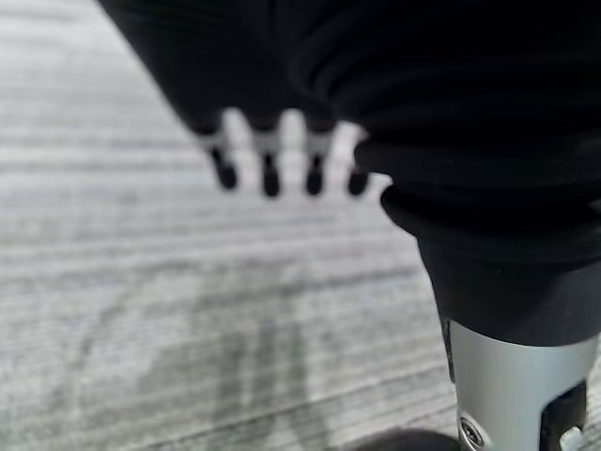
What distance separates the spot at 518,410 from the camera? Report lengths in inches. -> Around 3.5 in.
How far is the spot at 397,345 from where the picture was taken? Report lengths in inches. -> Around 10.0 in.
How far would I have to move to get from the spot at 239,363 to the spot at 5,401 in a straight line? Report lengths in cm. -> Around 14.4 cm.
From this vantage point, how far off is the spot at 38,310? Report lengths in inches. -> Around 8.3 in.
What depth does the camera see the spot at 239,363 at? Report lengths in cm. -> Around 22.1 cm.
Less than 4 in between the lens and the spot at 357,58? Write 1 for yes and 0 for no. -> 1
